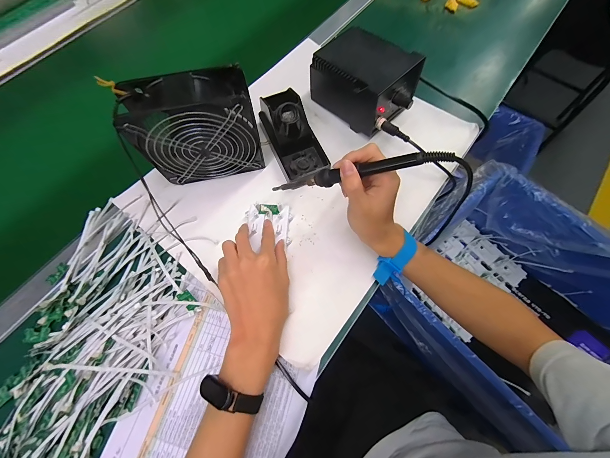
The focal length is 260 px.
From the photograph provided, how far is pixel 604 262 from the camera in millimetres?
528

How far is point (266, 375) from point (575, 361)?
332mm

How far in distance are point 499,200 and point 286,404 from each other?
65.8 cm

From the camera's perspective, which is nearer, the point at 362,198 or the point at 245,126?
the point at 362,198

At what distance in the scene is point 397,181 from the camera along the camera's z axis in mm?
291

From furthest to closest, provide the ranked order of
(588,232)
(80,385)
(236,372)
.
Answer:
1. (588,232)
2. (80,385)
3. (236,372)

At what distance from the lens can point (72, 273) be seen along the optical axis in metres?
0.358

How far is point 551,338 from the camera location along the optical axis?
1.057 feet

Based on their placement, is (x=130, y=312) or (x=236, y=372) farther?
(x=130, y=312)

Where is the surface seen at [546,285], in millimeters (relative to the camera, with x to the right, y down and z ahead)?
(638, 149, 684)

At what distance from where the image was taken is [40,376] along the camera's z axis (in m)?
0.304

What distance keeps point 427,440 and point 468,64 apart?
0.689m

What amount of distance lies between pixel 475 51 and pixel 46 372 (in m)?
0.855

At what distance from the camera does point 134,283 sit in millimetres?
352

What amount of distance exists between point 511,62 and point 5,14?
3.378 feet

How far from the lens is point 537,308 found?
2.211 ft

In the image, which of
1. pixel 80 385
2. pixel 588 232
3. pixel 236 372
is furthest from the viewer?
pixel 588 232

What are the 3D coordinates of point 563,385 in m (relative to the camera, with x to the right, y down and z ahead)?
(0.272, 0.165, 0.273)

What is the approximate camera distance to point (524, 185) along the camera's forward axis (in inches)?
23.25

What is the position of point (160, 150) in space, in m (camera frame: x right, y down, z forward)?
(-0.183, -0.099, 0.329)

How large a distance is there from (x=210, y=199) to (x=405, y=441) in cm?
50.5

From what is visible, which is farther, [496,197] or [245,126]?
[496,197]

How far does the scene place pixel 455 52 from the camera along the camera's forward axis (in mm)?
525
